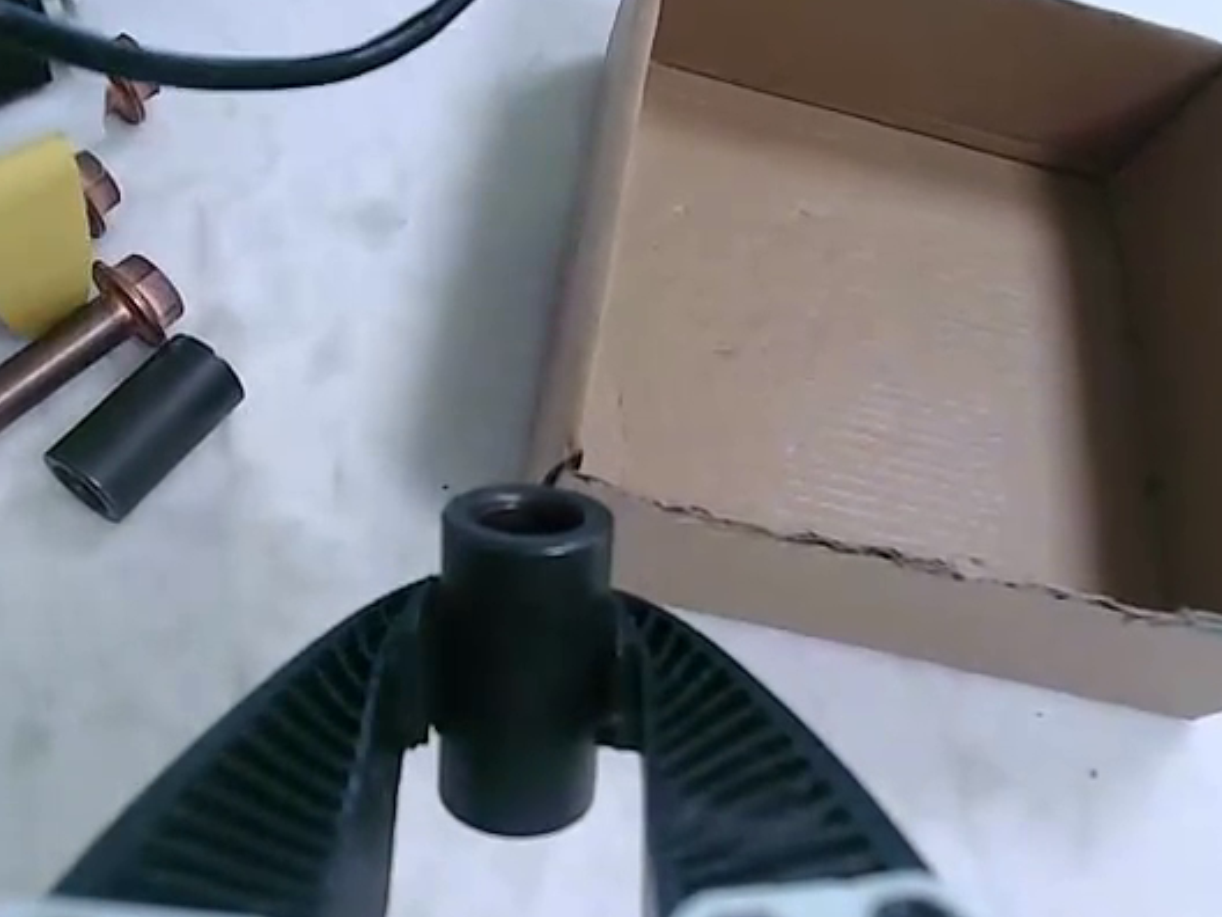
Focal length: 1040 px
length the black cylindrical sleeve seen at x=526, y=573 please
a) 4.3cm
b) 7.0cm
a
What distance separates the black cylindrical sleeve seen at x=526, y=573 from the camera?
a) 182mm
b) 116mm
b
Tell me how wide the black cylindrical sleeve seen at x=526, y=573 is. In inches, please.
0.9in.
